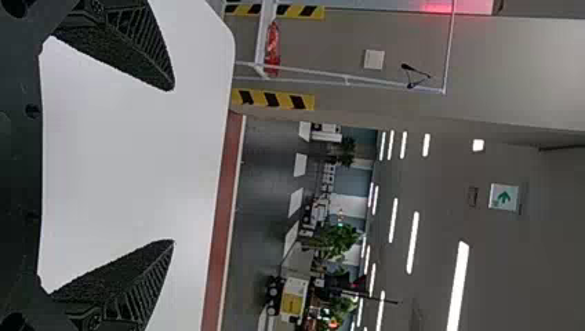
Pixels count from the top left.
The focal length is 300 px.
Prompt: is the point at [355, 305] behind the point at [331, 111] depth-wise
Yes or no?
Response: Yes.

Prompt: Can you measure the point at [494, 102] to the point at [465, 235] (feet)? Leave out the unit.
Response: 8.2

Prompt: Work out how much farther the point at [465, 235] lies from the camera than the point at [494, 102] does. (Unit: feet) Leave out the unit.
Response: 6.3

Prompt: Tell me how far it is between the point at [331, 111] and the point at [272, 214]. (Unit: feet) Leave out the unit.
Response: 11.4

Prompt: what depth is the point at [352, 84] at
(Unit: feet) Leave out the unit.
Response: 6.1

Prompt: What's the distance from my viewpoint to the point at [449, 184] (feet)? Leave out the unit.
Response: 15.1

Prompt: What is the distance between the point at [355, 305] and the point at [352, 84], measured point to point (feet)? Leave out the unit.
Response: 40.3

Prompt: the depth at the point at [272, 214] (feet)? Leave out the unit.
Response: 17.2

